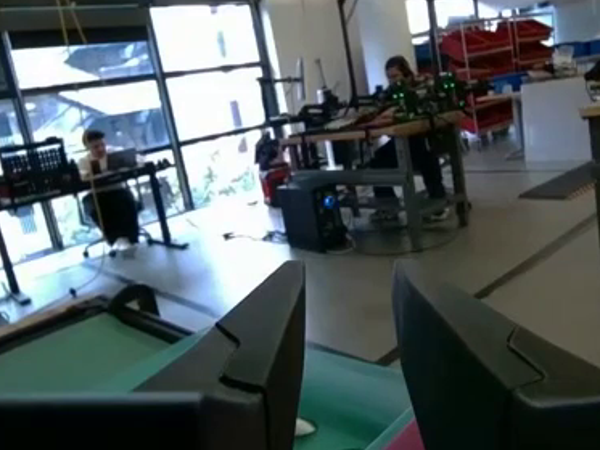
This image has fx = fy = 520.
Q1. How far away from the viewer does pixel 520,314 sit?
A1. 2.42m

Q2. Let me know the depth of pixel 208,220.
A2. 5.43m

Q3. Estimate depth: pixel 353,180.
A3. 3.79m

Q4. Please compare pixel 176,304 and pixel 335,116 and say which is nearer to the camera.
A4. pixel 176,304

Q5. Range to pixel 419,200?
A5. 3.87m

